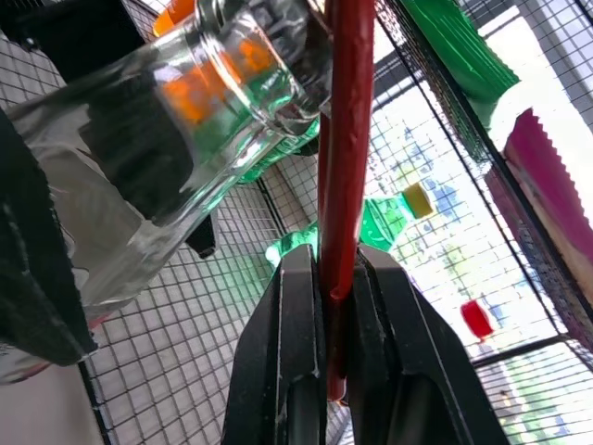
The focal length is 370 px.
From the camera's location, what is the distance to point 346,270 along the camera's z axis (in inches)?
2.72

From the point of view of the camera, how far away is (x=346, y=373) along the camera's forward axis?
0.08 metres

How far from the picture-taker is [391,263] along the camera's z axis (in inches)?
3.12

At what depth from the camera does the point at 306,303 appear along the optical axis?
6.8 cm

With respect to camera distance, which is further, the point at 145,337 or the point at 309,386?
the point at 145,337

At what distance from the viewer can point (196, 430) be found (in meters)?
0.26

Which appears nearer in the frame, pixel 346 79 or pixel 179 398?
pixel 346 79

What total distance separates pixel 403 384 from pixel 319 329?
0.02m

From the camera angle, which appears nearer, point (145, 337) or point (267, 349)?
point (267, 349)

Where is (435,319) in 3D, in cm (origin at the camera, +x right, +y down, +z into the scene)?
(2.6, 1.8, 6.7)

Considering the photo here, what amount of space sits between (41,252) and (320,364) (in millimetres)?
49

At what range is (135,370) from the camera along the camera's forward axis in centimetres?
24.7

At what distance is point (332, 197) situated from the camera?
0.208 feet

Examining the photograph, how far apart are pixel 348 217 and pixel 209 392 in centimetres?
27.7

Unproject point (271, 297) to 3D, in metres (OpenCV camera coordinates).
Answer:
(-0.004, 0.015, 0.071)

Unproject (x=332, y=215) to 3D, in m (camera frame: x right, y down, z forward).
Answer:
(0.007, -0.001, 0.065)

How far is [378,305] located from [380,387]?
1.5 centimetres

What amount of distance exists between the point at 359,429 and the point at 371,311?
0.072 feet

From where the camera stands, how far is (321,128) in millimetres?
78

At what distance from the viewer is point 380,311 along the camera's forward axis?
2.72 inches
